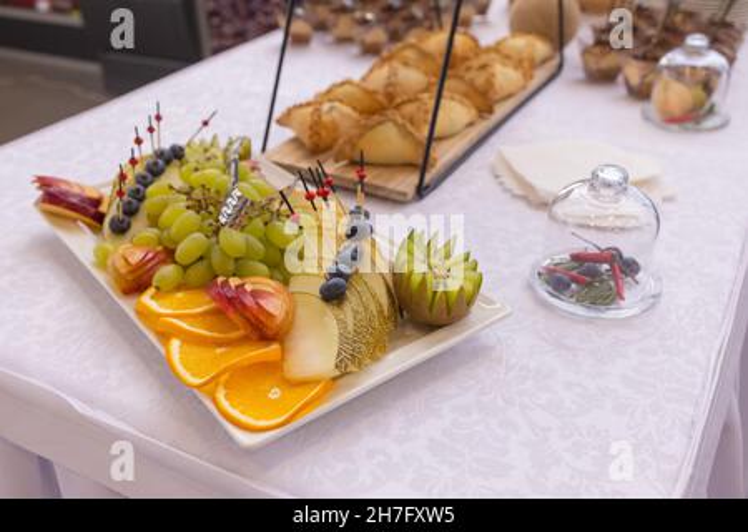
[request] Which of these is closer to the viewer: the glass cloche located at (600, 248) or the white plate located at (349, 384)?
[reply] white plate
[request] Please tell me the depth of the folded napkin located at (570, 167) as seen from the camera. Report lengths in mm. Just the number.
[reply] 1115
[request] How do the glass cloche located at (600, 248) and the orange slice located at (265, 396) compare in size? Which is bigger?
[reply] glass cloche
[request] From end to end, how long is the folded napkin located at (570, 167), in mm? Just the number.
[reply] 160
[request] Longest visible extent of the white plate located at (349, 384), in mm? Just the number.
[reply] 329
